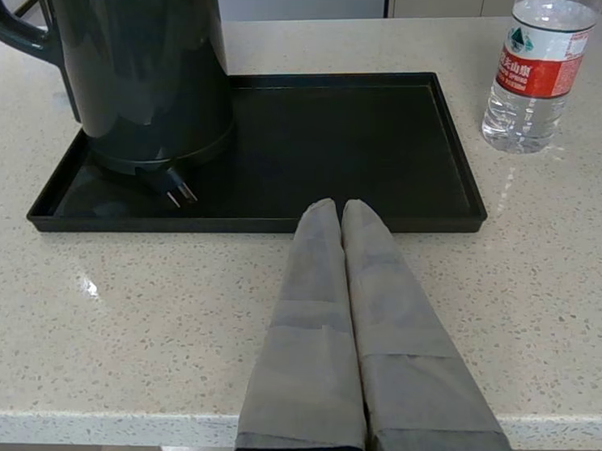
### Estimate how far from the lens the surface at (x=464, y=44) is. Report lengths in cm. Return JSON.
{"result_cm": 67.1}

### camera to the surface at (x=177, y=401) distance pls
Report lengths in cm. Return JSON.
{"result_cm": 29.9}

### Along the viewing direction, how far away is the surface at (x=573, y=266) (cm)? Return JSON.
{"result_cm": 37.7}

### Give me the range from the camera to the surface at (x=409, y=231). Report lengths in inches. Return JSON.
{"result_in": 15.8}

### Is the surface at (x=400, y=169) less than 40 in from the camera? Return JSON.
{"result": true}

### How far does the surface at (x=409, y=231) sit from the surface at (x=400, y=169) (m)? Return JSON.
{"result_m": 0.081}

